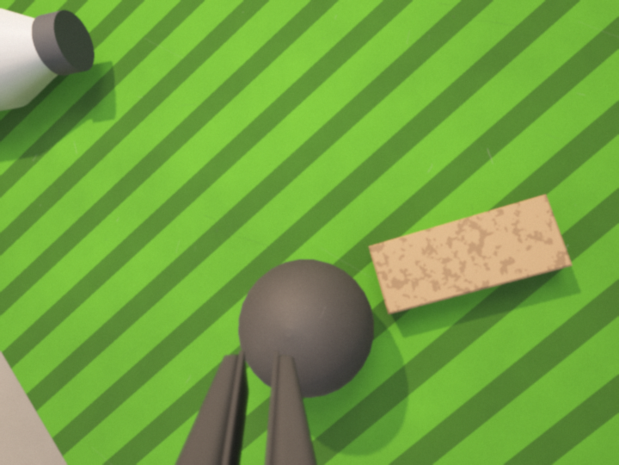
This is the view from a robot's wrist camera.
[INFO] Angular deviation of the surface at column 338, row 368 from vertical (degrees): 40 degrees
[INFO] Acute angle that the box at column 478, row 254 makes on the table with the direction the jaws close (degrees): 16 degrees
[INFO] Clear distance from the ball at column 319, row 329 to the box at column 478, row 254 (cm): 0.8 centimetres
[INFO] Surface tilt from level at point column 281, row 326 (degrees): 9 degrees
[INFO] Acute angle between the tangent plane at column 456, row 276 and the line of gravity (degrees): 90 degrees
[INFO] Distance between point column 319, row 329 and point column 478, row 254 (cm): 7.7 centimetres
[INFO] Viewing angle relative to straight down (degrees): 14 degrees
